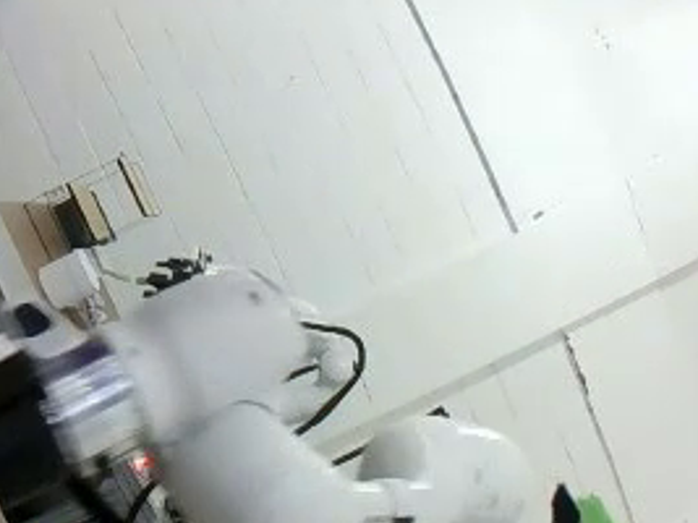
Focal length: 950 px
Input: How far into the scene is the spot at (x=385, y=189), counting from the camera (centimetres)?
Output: 453.3 cm
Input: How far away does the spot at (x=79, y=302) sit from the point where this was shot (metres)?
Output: 2.797 m
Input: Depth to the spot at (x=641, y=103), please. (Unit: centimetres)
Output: 460.5 cm
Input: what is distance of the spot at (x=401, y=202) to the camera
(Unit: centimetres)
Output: 454.1 cm
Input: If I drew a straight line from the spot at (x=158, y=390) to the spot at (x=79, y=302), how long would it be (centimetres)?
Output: 232.4 cm
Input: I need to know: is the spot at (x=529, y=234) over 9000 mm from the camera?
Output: no
